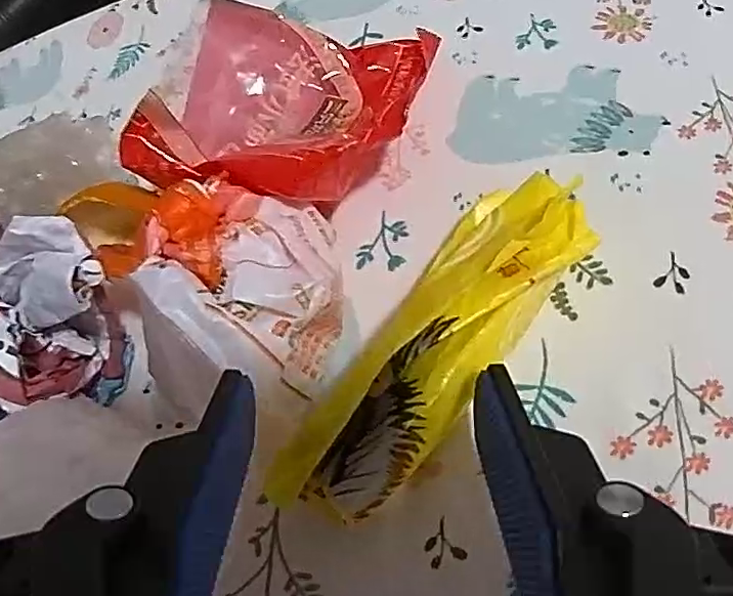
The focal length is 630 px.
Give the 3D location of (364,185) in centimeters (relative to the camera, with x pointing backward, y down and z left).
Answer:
(-18.8, -3.4, 0.0)

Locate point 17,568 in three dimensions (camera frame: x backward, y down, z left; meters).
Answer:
(-0.069, 0.037, 0.046)

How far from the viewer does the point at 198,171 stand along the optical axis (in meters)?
0.16

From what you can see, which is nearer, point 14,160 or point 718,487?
point 718,487

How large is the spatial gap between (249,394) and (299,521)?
0.04m

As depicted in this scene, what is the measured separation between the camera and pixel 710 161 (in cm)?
15.3

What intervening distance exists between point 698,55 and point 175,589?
0.20 meters

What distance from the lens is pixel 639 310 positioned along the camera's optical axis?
142 mm

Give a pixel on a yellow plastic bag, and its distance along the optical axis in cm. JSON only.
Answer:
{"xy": [456, 310], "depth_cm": 12.5}

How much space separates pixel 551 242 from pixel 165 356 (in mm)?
88

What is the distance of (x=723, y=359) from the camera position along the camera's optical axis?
0.13 m

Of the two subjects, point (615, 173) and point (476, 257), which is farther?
point (615, 173)

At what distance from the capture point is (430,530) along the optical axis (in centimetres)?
13.3

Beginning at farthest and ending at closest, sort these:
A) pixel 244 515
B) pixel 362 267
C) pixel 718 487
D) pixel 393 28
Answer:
pixel 393 28 > pixel 362 267 > pixel 244 515 > pixel 718 487

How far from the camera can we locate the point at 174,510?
79mm

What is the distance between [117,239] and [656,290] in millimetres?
144

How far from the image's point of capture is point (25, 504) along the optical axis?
12.4 cm

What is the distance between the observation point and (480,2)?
21.2 centimetres
